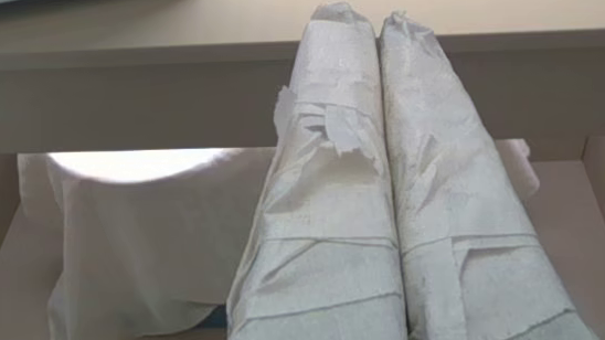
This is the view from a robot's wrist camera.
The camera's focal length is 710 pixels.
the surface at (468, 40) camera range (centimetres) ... 44.5
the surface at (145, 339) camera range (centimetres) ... 86.7
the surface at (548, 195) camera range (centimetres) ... 99.0
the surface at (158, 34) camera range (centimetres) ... 46.6
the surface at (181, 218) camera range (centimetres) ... 74.9
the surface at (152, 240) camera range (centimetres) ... 76.5
